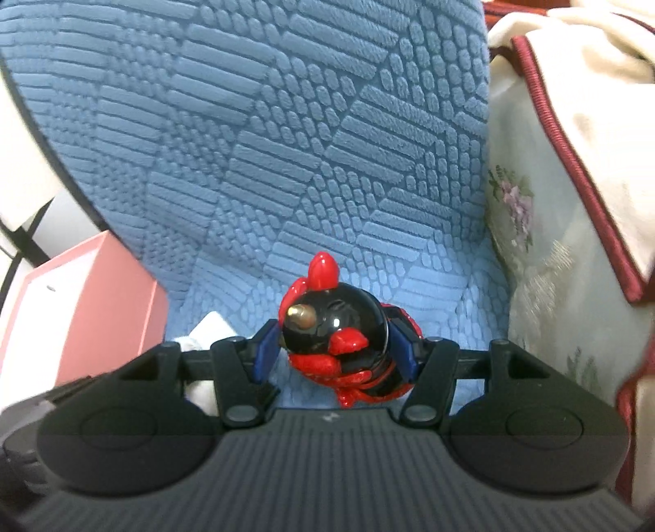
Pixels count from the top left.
- Nearer to camera: the red-and-black figurine at (336, 327), or the spot at (326, 387)?
(A) the spot at (326, 387) (B) the red-and-black figurine at (336, 327)
- (B)
- Quick one: depth of the spot at (545, 388)?
(A) 20.5 centimeters (B) 10.5 centimeters (C) 2.8 centimeters (D) 5.4 centimeters
- (D)
- How far away from the viewer does the spot at (495, 291) sit?
(A) 15.7 centimeters (B) 22.8 centimeters
- (B)
- Tell me if the spot at (444, 115) is beyond 10 centimeters from the camera.
(A) No (B) Yes
- (B)
- Is it the spot at (384, 40) or the spot at (204, 249) that's farther from the camera?
(A) the spot at (384, 40) (B) the spot at (204, 249)
- (B)
